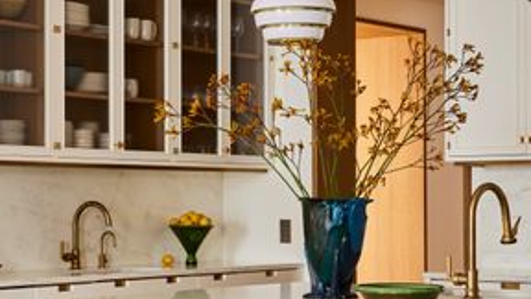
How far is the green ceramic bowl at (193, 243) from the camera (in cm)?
714.1
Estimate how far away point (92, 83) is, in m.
6.41
